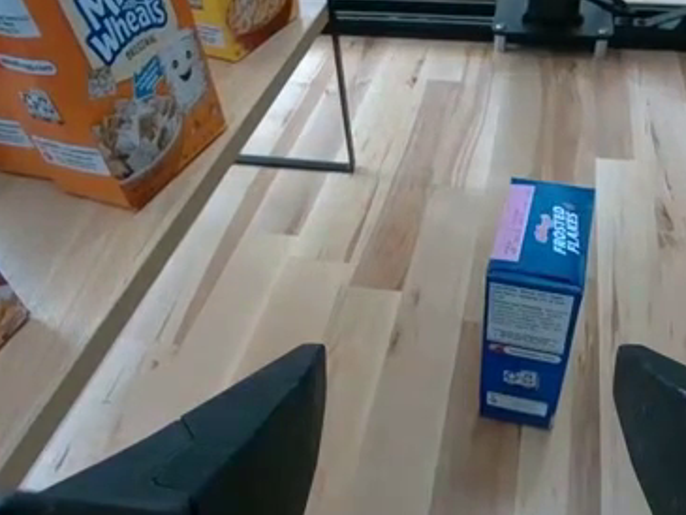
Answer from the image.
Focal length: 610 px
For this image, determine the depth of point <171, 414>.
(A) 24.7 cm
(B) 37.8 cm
(B) 37.8 cm

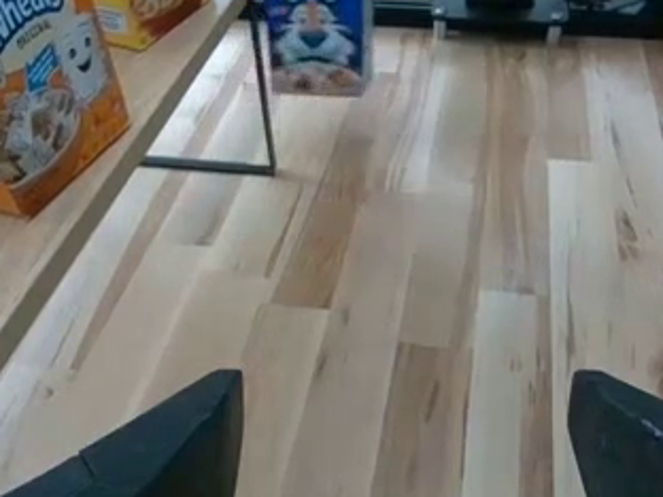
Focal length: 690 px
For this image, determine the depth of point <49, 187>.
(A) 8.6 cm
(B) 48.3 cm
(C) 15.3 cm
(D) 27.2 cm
(D) 27.2 cm

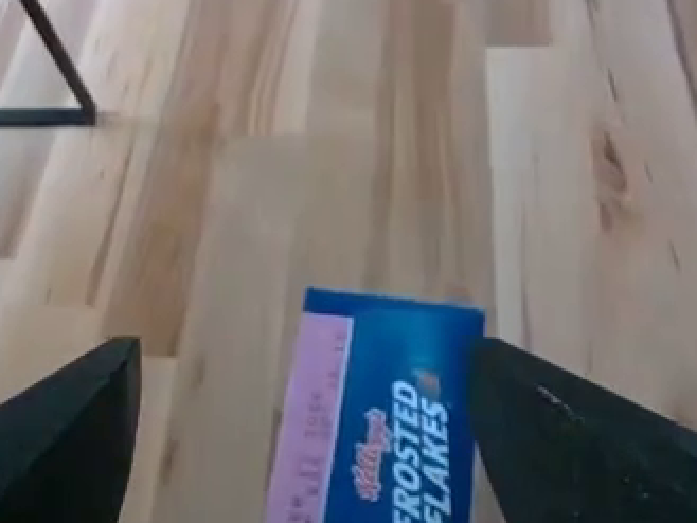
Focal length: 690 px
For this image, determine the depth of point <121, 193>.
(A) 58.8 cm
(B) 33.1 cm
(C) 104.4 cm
(B) 33.1 cm

